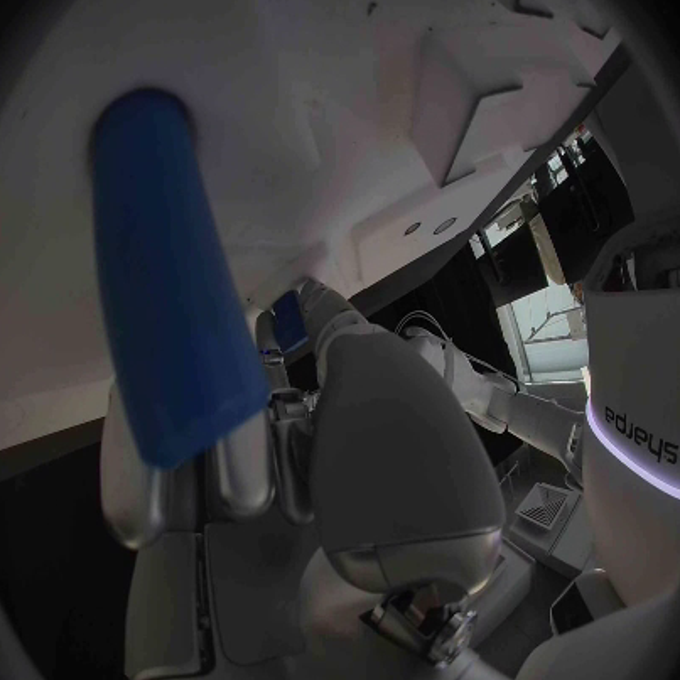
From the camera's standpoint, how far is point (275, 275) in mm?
123

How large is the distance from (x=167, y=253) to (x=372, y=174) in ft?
0.29

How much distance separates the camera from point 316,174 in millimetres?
70

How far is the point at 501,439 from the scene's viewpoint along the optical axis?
1.25 meters

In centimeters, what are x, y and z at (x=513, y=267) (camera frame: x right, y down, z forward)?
(110.7, -38.6, 119.3)

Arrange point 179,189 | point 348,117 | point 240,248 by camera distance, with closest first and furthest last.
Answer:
1. point 179,189
2. point 348,117
3. point 240,248

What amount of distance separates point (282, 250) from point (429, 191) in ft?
0.29

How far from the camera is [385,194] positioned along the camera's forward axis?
0.11m

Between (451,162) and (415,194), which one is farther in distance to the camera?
(415,194)

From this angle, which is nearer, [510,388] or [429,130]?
[429,130]

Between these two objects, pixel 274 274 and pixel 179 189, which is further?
pixel 274 274

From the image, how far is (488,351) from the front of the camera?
122.4 centimetres

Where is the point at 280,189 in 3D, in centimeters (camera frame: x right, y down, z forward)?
(-1.9, -4.0, 6.7)

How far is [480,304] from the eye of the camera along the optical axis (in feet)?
4.19

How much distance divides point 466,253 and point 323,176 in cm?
156.2

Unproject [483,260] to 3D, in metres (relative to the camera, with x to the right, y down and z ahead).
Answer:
(1.023, -0.464, 1.417)

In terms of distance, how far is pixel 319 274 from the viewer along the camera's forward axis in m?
0.14

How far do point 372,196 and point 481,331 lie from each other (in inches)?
56.45

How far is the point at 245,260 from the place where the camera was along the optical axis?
0.09 metres

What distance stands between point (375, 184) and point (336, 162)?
31 millimetres

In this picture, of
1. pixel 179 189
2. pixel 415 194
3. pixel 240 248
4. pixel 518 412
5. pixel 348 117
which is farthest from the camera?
pixel 518 412

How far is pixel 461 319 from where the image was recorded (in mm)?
1303
